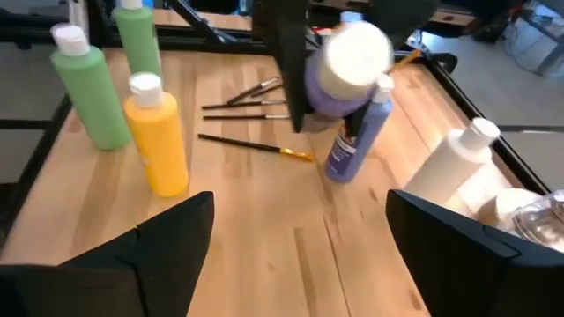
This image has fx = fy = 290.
**For a person facing the camera, which one is on their right, the purple paint bottle located at (351, 148) or the white cap located at (69, 35)?**
The white cap

**If the gripper's shell got scuffed by the white cap located at (69, 35), which side, right or left in the camera's view, would the scuff most likely be on?**
Left

